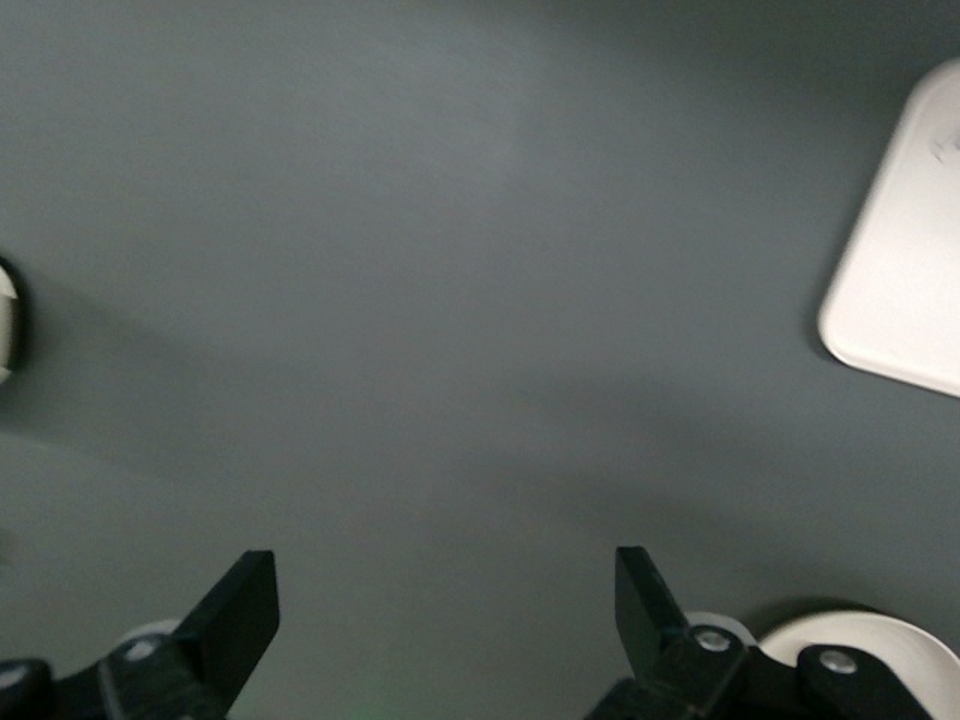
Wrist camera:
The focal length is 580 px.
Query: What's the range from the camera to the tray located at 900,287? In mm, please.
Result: 438 millimeters.
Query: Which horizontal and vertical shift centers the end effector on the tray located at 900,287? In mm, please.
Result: Right by 326 millimeters and up by 98 millimeters.
